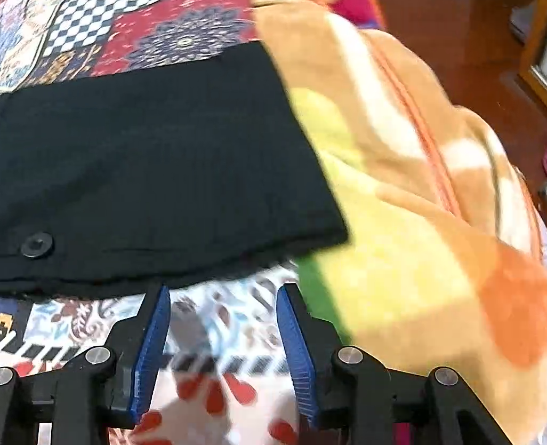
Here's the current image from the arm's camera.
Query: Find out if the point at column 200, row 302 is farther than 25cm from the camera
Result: nope
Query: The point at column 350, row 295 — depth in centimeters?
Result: 13.4cm
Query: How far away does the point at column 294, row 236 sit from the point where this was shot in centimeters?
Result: 14.4cm
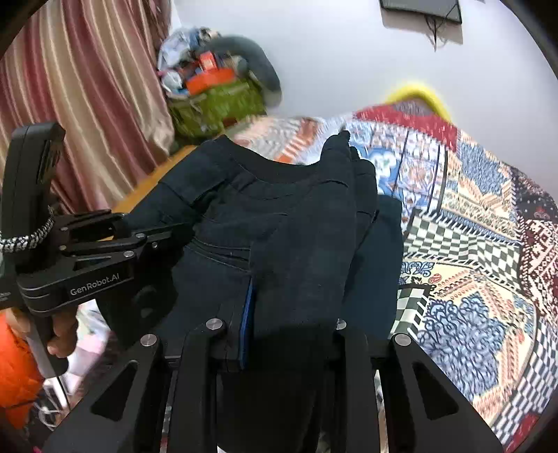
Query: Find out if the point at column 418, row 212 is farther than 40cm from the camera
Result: nope
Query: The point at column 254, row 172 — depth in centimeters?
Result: 20.2cm
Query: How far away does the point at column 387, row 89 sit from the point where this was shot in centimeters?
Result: 83.5cm
